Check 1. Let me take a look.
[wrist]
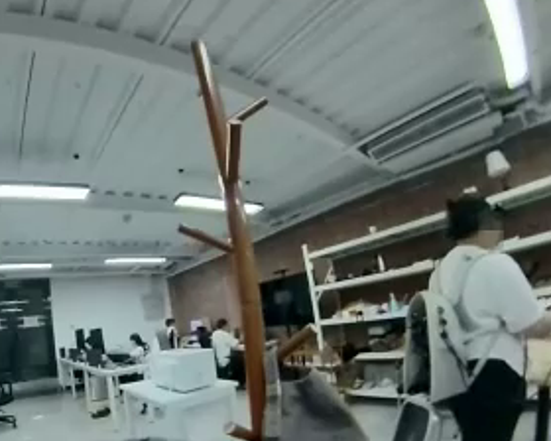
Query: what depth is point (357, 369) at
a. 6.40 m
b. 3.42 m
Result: b.
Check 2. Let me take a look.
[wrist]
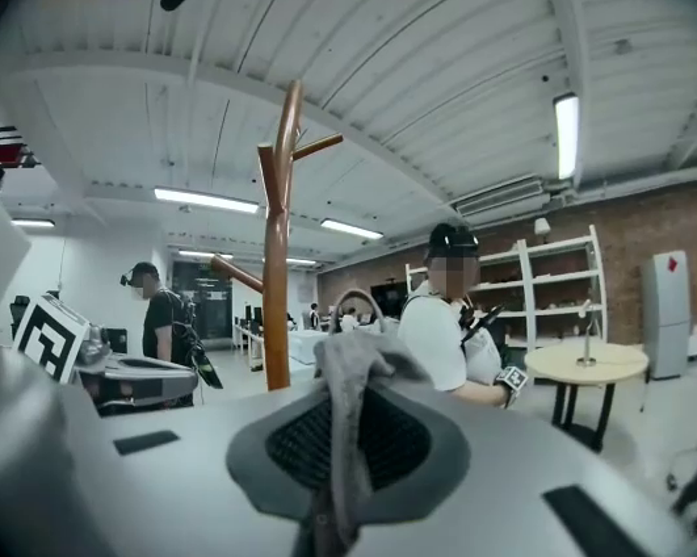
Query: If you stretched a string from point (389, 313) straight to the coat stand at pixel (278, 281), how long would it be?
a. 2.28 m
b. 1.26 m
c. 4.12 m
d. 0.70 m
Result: c.
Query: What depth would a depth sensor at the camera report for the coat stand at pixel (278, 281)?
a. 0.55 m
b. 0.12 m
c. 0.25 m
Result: c.
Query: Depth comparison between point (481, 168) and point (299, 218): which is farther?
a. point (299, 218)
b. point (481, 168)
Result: a.
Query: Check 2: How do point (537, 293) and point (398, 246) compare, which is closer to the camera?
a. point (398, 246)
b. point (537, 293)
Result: b.
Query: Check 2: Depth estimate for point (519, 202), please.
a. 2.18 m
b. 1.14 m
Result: a.
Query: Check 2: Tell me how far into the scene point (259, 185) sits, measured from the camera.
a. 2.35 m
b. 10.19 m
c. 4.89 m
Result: a.
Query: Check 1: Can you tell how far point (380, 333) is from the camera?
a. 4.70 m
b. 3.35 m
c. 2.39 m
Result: b.
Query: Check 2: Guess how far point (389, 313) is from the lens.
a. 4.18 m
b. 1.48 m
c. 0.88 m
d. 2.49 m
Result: a.
